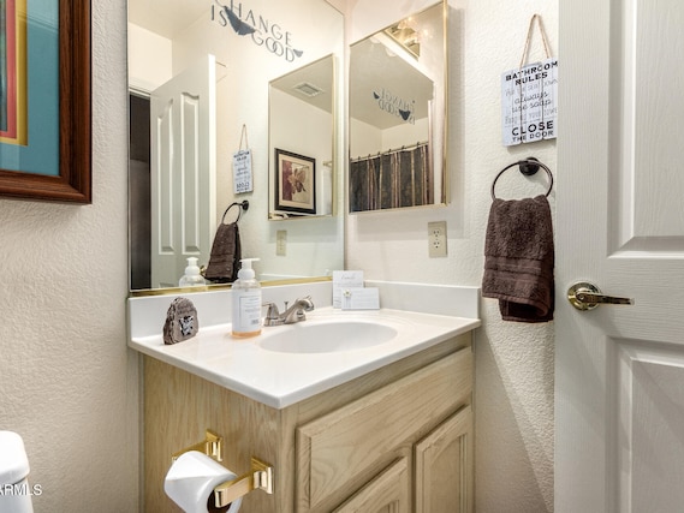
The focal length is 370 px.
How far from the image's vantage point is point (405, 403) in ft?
2.74

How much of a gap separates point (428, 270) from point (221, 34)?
99 centimetres

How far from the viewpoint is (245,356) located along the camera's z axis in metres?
0.77

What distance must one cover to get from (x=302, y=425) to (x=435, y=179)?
89 cm

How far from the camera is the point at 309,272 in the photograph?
1416 mm

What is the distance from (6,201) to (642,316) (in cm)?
135

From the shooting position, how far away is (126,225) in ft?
2.95

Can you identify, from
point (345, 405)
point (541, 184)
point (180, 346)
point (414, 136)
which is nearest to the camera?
point (345, 405)

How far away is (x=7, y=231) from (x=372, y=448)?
856mm

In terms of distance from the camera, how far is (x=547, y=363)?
40.3 inches

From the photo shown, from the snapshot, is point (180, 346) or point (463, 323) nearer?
point (180, 346)

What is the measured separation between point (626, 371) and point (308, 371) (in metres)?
0.73

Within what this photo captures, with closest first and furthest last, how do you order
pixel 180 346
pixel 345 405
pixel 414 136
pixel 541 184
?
pixel 345 405 → pixel 180 346 → pixel 541 184 → pixel 414 136

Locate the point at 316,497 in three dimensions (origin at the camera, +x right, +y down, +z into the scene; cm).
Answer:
(-4, 42, 64)

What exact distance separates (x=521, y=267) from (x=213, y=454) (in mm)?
815

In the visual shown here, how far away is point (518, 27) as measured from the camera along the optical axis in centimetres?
106

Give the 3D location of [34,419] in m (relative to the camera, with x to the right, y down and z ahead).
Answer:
(-0.65, 0.34, 0.76)

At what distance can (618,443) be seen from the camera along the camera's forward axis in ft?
2.76

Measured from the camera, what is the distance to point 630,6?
2.63ft

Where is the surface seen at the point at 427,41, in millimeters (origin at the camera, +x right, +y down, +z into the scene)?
(286, -720, 1223)

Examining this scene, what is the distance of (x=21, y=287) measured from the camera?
0.75 m

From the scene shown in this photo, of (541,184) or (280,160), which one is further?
(280,160)

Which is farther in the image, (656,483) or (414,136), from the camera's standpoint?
(414,136)
